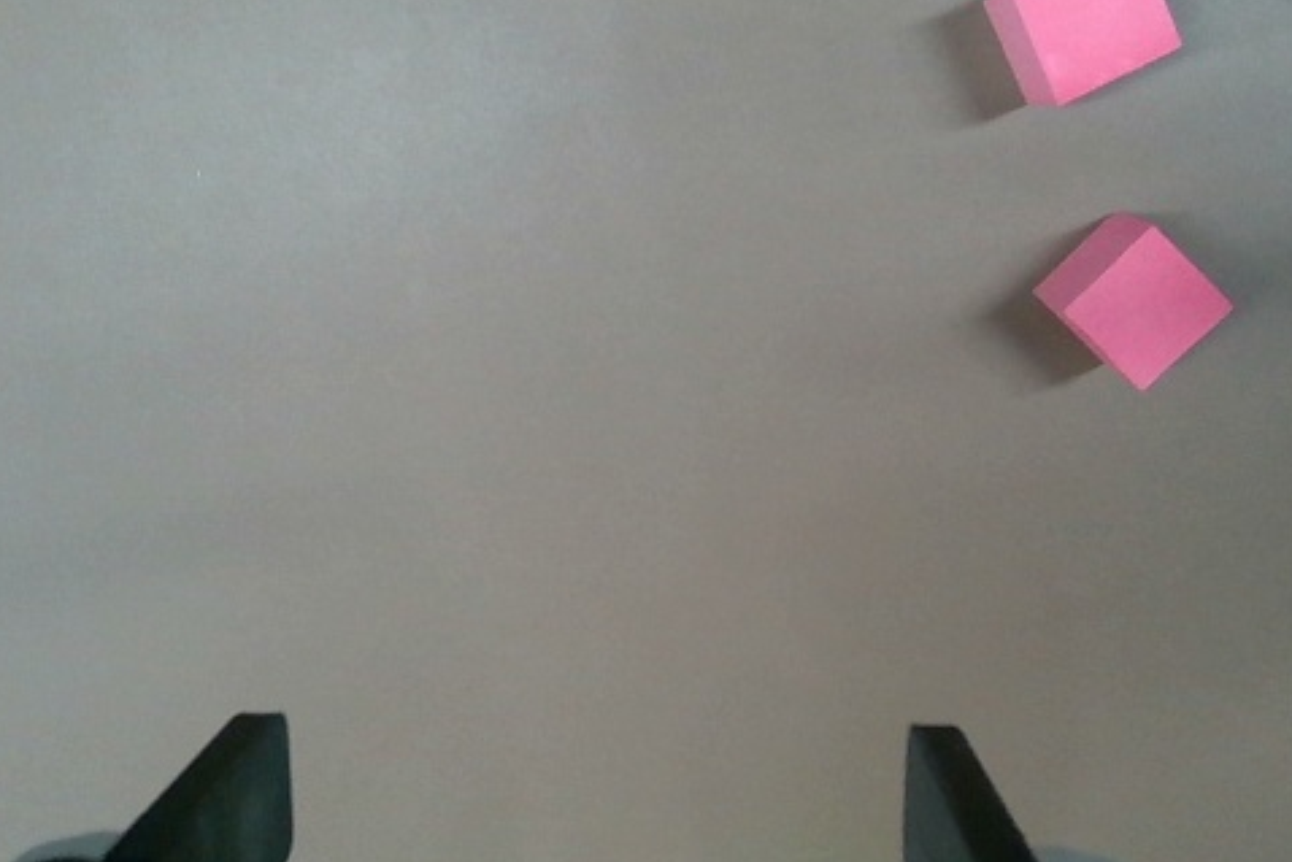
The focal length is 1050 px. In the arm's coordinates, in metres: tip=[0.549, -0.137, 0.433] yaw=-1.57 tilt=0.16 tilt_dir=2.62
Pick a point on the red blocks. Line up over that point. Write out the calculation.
Red blocks: at (1085, 14)
Where the gripper would land: (706, 319)
Offset right in the image ~ 0.179 m
Offset up in the image ~ 0.152 m
Image right, in the arm's axes = (cos(yaw), sin(yaw)) = (cos(-1.57), sin(-1.57)) = (0.001, -1.000)
Image up, in the arm's axes = (-sin(yaw), cos(yaw)) = (1.000, 0.001)
Move = offset right * image right + offset up * image up = 0.179 * (0.001, -1.000) + 0.152 * (1.000, 0.001) = (0.152, -0.179) m
New position = tip + move = (0.549, -0.137) + (0.152, -0.179) = (0.701, -0.316) m
Length of the move = sqrt(0.152**2 + (-0.179)**2) = 0.235 m
Lined up before moving (within 0.02 m)? 0.235 >= 0.02, so no
